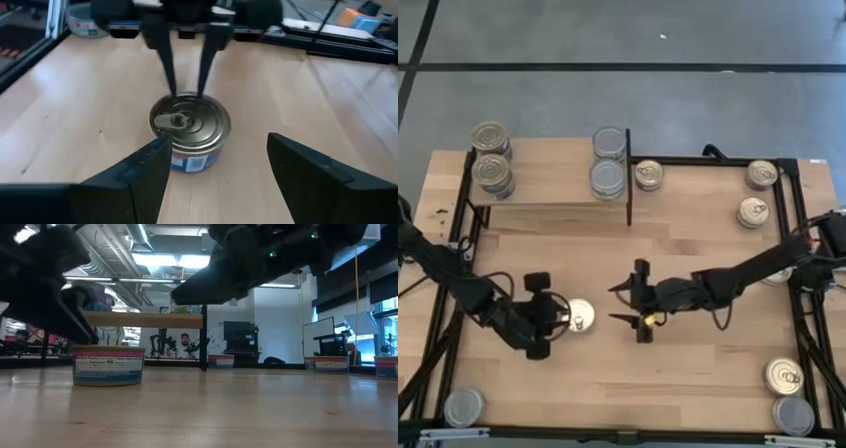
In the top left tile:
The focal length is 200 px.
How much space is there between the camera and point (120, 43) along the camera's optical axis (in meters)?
0.38

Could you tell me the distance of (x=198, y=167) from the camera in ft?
0.66

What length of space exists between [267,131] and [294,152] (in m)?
0.19

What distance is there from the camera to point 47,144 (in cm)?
21.1

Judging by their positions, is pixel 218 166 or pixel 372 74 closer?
pixel 218 166

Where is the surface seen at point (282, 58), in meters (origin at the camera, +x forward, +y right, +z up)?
(0.426, 0.176, 0.114)

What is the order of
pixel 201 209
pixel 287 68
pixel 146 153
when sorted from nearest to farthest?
pixel 146 153 → pixel 201 209 → pixel 287 68

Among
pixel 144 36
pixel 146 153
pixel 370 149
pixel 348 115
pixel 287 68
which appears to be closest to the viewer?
pixel 146 153

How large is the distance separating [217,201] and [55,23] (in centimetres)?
39.6

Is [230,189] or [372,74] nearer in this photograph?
[230,189]

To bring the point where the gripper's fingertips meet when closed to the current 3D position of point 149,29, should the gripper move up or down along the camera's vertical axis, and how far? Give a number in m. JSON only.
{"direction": "up", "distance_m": 0.097}

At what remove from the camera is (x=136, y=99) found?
276 millimetres

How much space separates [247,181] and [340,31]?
526mm

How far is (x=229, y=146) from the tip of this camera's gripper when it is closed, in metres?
0.14

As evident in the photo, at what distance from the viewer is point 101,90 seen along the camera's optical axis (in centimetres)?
28.0

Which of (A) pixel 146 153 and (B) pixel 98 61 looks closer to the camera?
(A) pixel 146 153

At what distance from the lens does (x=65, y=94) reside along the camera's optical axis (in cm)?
26.6

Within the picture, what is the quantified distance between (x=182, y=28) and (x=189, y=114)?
0.297 feet

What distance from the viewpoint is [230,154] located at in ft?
0.77

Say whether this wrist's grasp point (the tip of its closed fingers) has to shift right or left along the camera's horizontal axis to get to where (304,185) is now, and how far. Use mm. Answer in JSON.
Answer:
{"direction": "right", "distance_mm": 29}

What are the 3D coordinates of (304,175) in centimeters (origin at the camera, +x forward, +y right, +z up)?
(7.5, 3.9, -2.3)

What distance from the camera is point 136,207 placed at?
0.212ft

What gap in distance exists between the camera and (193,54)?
0.39 m

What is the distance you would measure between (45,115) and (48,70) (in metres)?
0.10

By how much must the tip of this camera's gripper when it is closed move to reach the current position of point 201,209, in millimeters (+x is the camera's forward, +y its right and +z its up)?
(78, -8, -72)

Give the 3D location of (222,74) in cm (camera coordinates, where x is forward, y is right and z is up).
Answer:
(35.1, 4.2, 6.5)

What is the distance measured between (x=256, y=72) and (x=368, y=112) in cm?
19.2
